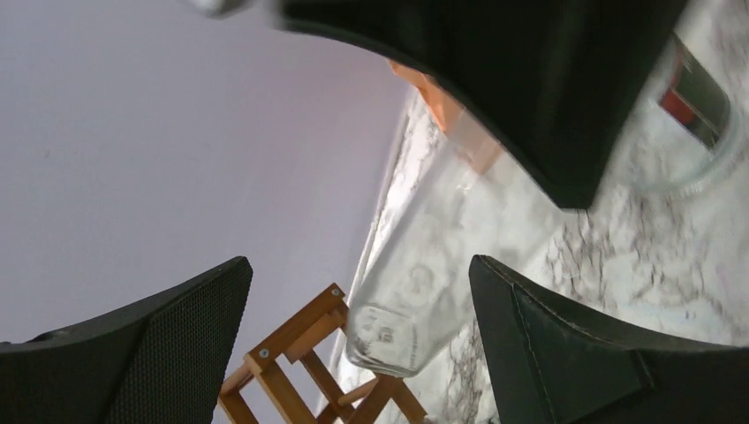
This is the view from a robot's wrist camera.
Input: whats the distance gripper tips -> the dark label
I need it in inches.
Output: The gap is 10.1 inches.
